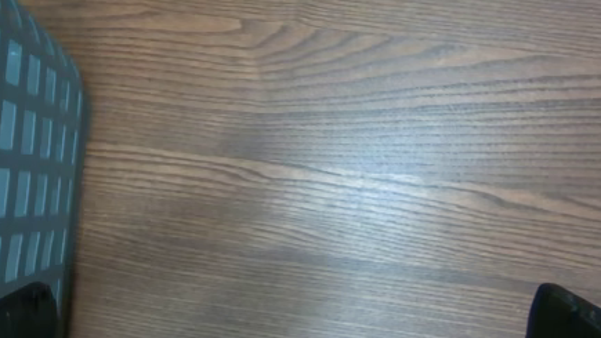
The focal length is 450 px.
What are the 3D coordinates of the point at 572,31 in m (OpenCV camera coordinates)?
(0.237, -0.120, 0.391)

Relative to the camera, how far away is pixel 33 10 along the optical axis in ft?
1.243

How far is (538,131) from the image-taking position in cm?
38.1

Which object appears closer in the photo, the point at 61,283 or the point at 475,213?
the point at 61,283

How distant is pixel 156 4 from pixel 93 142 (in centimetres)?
13.2

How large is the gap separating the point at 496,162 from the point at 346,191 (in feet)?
0.420

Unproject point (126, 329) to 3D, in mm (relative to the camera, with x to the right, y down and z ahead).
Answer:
(-139, 128, 358)

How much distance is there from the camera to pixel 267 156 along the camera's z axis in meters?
0.373

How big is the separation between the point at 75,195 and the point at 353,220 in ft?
0.726

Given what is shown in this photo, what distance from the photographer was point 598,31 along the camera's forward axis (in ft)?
1.284

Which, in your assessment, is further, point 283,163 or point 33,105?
point 283,163

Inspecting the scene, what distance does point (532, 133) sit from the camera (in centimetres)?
38.1

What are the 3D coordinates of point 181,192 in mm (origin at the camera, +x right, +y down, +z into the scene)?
(-98, 19, 368)

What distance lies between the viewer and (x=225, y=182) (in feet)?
1.214

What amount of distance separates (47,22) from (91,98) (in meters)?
0.081

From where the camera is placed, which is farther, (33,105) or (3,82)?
(33,105)

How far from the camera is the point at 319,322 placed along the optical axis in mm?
362

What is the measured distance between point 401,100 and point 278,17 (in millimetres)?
128

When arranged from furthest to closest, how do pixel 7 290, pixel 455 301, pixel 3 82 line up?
pixel 455 301
pixel 7 290
pixel 3 82

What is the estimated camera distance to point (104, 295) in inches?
14.15

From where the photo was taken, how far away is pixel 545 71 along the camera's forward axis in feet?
1.269

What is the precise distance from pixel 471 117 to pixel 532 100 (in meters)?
0.055

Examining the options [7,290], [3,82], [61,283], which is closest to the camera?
[3,82]
